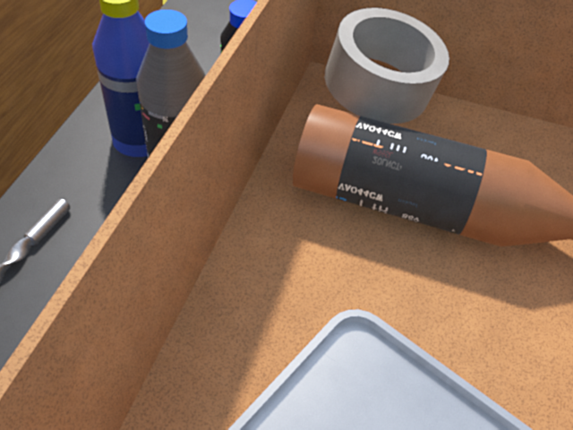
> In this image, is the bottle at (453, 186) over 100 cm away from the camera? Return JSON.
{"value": false}
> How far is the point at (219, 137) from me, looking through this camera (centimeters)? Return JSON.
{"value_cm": 43.3}
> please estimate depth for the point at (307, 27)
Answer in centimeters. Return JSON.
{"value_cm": 61.5}
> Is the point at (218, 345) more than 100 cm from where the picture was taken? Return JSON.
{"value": false}
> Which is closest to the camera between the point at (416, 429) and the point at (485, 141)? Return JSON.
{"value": "point at (416, 429)"}
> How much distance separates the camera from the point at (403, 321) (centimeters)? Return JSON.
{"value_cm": 47.5}
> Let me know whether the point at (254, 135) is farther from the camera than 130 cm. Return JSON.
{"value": false}
